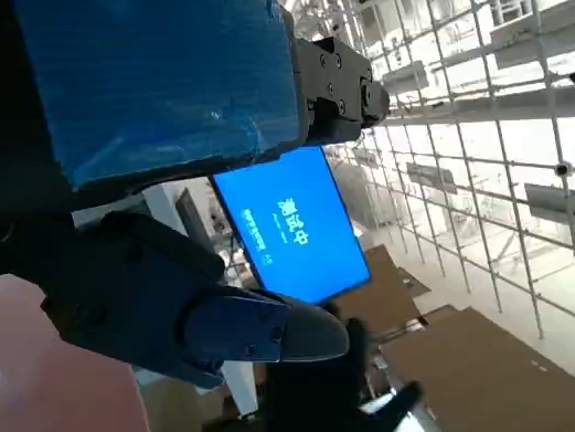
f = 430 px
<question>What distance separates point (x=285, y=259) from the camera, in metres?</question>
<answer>Approximately 1.358 metres</answer>
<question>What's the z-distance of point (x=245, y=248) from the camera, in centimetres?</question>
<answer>Approximately 132.6 centimetres</answer>
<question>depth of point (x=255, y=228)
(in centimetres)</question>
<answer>Approximately 131.9 centimetres</answer>
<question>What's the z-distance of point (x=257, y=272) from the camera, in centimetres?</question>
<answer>Approximately 134.4 centimetres</answer>
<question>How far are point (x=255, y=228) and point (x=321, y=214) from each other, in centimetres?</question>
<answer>Approximately 21.3 centimetres</answer>
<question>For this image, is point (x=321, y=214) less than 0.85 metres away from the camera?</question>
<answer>No</answer>
